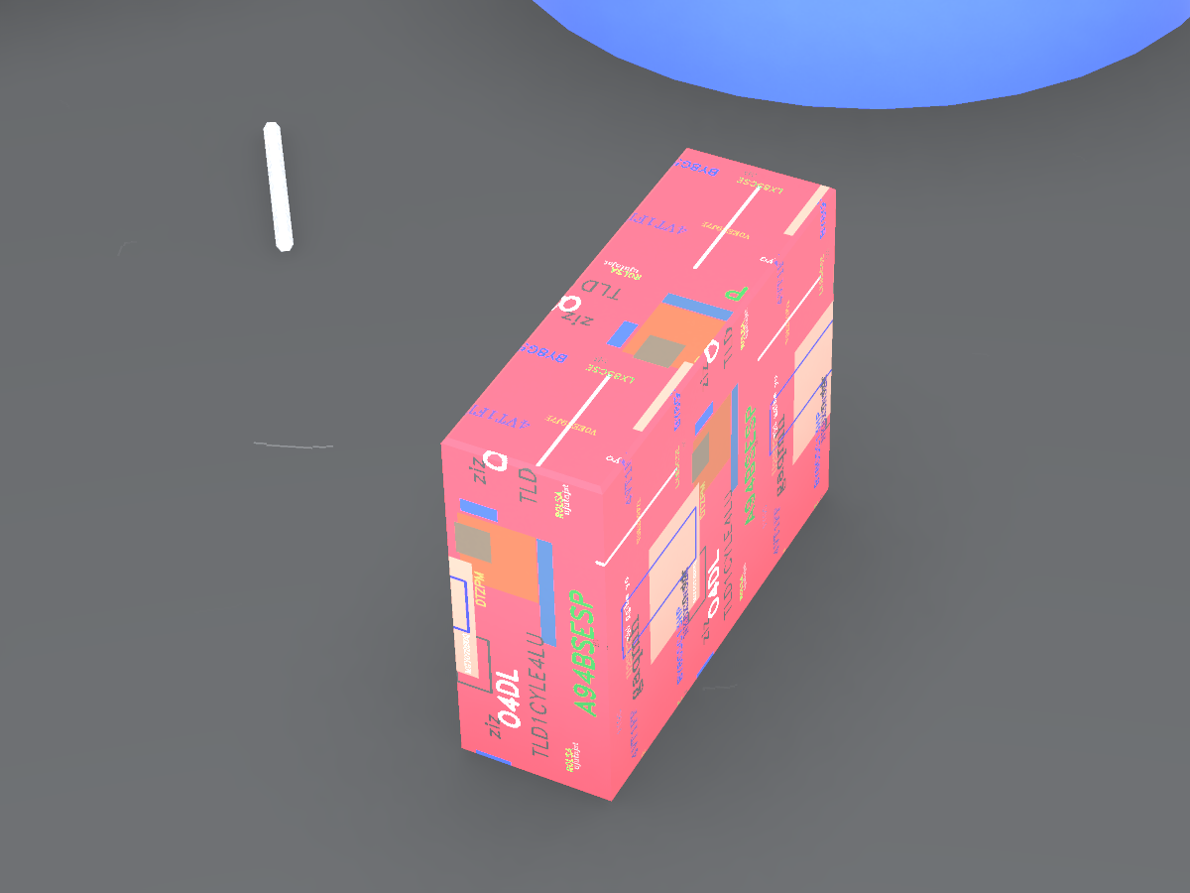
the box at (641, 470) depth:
51.9 centimeters
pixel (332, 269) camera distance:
65.8 centimeters
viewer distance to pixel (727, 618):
57.5 centimeters
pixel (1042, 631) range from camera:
57.8 centimeters
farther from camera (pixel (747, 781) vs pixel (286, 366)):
pixel (286, 366)
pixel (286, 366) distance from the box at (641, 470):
13.4 centimeters
